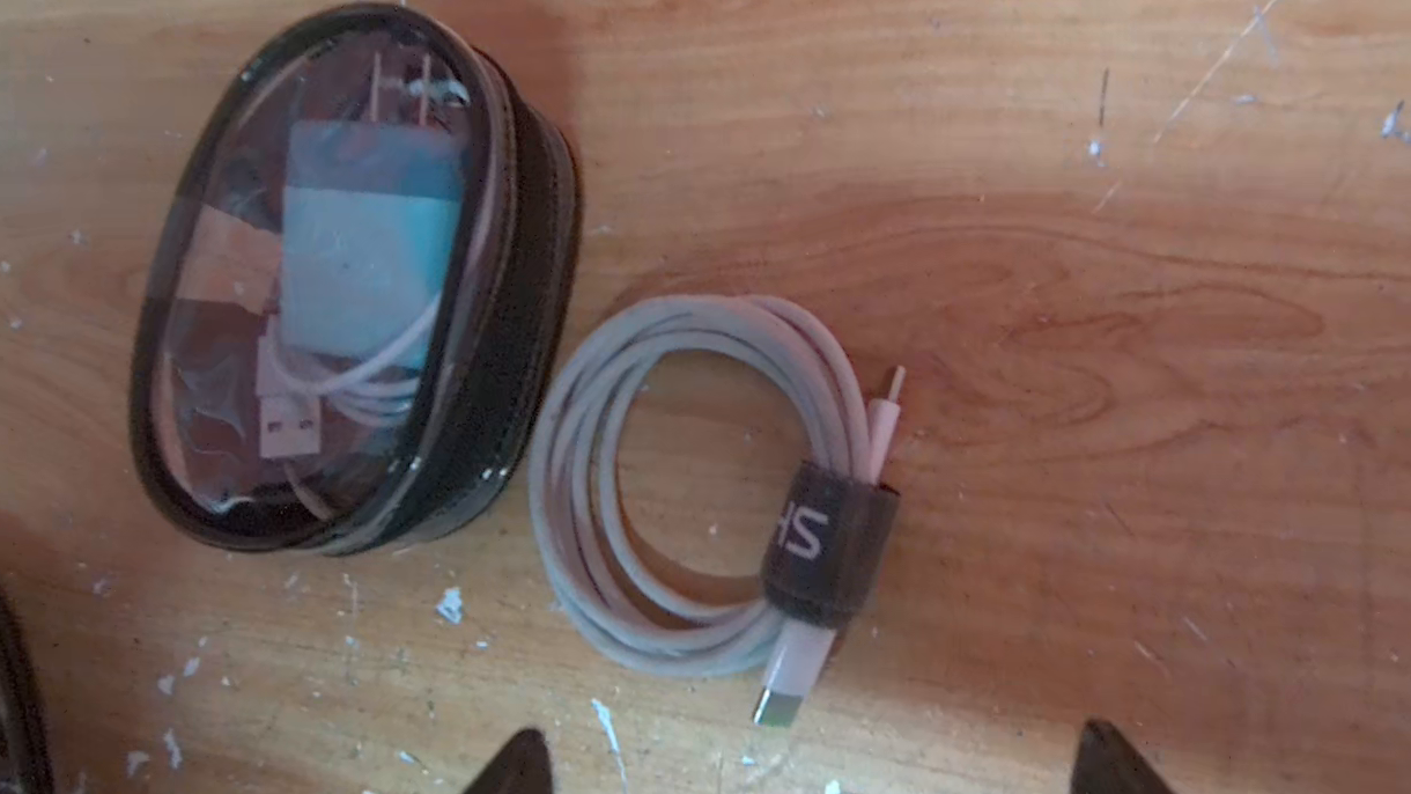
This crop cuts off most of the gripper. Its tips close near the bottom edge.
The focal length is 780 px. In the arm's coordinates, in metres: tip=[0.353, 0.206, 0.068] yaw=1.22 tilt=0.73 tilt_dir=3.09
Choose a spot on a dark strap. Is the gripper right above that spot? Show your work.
Dark strap: at (818, 536)
Where the gripper would land: (894, 682)
Gap right in the image ~ -0.010 m
Gap up in the image ~ 0.025 m
Image right, in the arm's axes = (cos(yaw), sin(yaw)) = (cos(1.22), sin(1.22)) = (0.344, 0.939)
Image up, in the arm's axes = (-sin(yaw), cos(yaw)) = (-0.939, 0.344)
Move = gap right * image right + gap up * image up = -0.010 * (0.344, 0.939) + 0.025 * (-0.939, 0.344) = (-0.027, -0.001) m
Goal = tip + move = (0.353, 0.206) + (-0.027, -0.001) = (0.326, 0.205) m
Distance to move = sqrt((-0.027)**2 + (-0.001)**2) = 0.027 m
Lined up (within 0.02 m)? 0.027 >= 0.02, so no
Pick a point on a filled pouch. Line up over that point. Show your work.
Filled pouch: at (355, 272)
Where the gripper would land: (894, 682)
Gap right in the image ~ -0.105 m
Gap up in the image ~ 0.072 m
Image right, in the arm's axes = (cos(yaw), sin(yaw)) = (cos(1.22), sin(1.22)) = (0.344, 0.939)
Image up, in the arm's axes = (-sin(yaw), cos(yaw)) = (-0.939, 0.344)
Move = gap right * image right + gap up * image up = -0.105 * (0.344, 0.939) + 0.072 * (-0.939, 0.344) = (-0.104, -0.074) m
Goal = tip + move = (0.353, 0.206) + (-0.104, -0.074) = (0.249, 0.132) m
Distance to move = sqrt((-0.104)**2 + (-0.074)**2) = 0.128 m
Lined up to begin with (within 0.02 m)? 0.128 >= 0.02, so no
